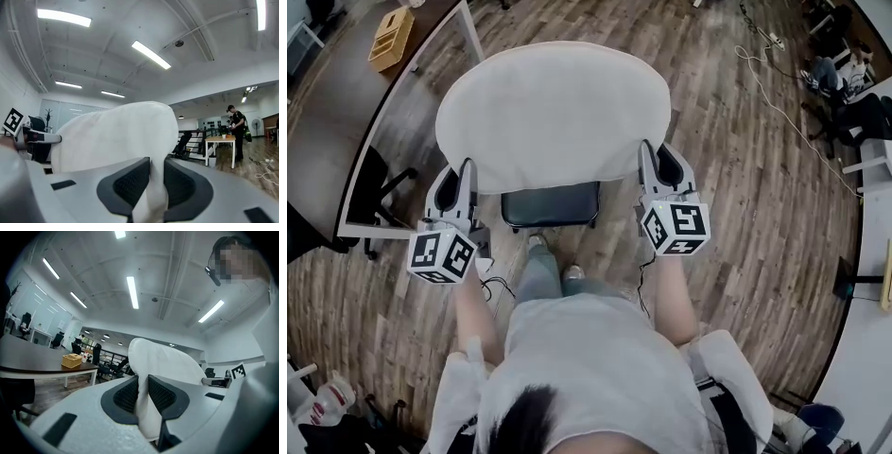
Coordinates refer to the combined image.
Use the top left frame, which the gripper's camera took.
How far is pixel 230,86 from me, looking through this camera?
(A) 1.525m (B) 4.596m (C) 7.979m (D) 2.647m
A
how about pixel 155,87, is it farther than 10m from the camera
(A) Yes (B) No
B
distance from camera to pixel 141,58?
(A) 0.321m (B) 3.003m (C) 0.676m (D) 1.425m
B
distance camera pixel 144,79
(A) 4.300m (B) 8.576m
A
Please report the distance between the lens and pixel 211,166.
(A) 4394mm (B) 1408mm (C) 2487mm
B
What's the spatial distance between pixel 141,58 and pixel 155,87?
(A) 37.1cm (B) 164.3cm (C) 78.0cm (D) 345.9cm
B
